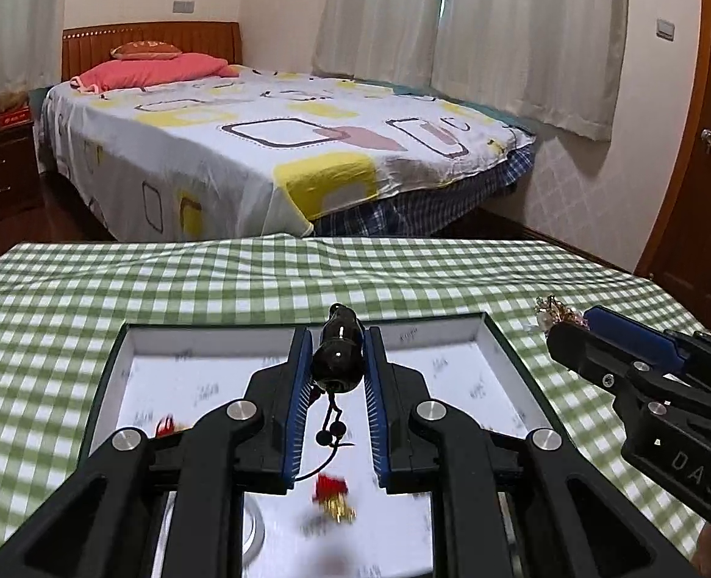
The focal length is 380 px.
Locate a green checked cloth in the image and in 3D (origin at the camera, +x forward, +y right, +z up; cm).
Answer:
[33, 317], at (29.2, -34.1, -4.3)

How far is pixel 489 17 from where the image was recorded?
4.235 feet

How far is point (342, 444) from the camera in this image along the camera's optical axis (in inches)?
10.24

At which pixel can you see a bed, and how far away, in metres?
(277, 146), 0.627 metres

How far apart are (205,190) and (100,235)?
112.8 centimetres

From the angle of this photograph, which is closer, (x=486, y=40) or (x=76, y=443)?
(x=76, y=443)

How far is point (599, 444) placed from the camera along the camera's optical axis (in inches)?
10.50

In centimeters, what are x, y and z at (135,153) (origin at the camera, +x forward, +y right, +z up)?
(73.9, -52.4, 31.1)

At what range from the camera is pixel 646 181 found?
4.145 feet

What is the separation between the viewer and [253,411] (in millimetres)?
77

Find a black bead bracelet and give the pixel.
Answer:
(336,356)

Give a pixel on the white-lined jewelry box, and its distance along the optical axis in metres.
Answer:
(491, 341), 0.343 metres

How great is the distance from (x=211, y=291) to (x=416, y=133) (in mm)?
842

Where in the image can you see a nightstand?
[0,171]

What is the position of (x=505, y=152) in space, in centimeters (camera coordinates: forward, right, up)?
(127.7, 57.4, 50.3)

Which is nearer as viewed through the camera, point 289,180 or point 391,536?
point 391,536

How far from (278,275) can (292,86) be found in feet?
4.601

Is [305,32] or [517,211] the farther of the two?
[305,32]

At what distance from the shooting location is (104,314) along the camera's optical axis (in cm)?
32.3

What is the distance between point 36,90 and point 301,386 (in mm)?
2419

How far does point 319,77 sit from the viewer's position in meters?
2.023

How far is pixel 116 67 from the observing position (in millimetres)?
1450
